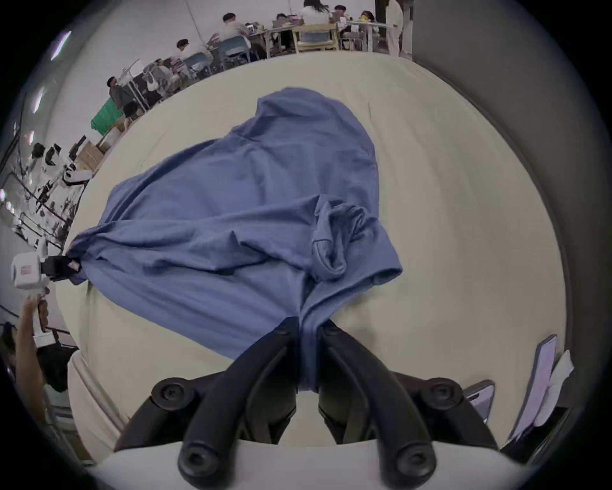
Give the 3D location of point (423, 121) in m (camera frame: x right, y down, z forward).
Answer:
(0.213, -0.224, 0.232)

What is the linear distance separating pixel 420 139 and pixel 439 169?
67mm

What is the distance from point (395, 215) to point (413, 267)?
5.7 cm

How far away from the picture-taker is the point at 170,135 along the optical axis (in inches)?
13.86

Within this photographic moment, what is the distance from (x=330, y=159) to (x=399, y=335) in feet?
0.57

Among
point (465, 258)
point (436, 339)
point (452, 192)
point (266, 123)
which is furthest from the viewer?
point (266, 123)

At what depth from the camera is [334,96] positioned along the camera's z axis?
29.0cm

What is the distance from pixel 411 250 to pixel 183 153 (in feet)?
1.08

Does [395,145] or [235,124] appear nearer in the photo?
[395,145]

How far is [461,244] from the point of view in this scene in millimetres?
148

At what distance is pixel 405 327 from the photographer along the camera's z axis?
0.432 ft

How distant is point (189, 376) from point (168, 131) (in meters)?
0.62

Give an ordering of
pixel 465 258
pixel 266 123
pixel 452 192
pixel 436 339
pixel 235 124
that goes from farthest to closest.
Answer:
1. pixel 235 124
2. pixel 266 123
3. pixel 452 192
4. pixel 465 258
5. pixel 436 339

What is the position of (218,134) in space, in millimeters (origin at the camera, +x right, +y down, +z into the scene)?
(-169, -215, 285)

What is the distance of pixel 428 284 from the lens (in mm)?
141

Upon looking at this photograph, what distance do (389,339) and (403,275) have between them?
0.193ft

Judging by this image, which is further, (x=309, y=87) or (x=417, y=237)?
(x=309, y=87)

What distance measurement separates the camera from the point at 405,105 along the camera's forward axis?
258 millimetres

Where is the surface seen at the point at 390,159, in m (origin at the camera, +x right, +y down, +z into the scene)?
(0.110, -0.112, 0.202)

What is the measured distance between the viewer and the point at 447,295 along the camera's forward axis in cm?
13.3

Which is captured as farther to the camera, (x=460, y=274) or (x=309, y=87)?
(x=309, y=87)

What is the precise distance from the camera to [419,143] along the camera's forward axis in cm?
21.0

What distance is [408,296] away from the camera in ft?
0.46
